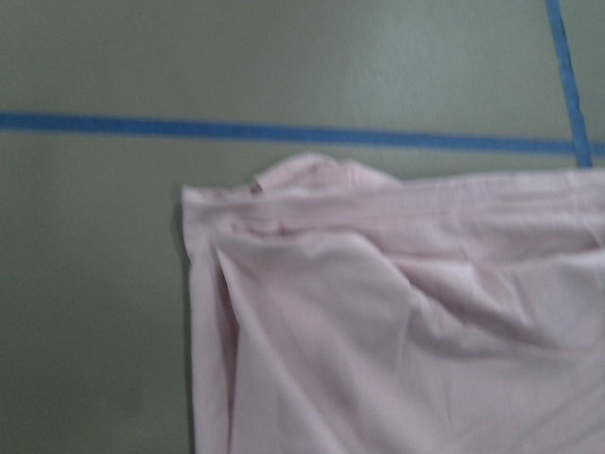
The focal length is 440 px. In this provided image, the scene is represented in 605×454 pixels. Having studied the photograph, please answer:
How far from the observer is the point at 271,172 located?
8.75 inches

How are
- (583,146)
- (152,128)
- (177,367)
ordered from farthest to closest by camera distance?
(583,146) → (152,128) → (177,367)

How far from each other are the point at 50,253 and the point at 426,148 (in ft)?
0.659

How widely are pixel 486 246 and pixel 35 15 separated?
27.0 cm

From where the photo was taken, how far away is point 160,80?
23.5 cm

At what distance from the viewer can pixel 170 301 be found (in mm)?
208

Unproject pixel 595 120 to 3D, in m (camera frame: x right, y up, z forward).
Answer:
(0.180, 0.067, 0.269)

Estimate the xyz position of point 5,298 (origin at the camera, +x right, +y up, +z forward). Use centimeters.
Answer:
(-13.5, -3.1, 19.9)

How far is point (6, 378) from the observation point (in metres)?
0.191

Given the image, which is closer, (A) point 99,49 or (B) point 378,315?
(B) point 378,315

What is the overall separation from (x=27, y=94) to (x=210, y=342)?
0.157 m

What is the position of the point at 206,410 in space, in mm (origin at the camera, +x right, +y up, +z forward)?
(-43, -80, 195)

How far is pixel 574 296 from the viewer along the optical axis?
0.233 m

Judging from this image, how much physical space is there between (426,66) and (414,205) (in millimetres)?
91

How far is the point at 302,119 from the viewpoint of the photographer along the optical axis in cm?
24.0

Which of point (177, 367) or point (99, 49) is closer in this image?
point (177, 367)

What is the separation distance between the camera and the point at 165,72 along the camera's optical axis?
0.777ft

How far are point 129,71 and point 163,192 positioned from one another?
0.234 feet

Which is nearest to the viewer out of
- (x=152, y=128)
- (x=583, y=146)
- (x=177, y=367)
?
(x=177, y=367)

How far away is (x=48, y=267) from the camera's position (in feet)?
0.672

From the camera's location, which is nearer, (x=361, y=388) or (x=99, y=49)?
(x=361, y=388)

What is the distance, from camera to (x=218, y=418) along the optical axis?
0.195 m

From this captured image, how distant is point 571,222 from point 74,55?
287mm
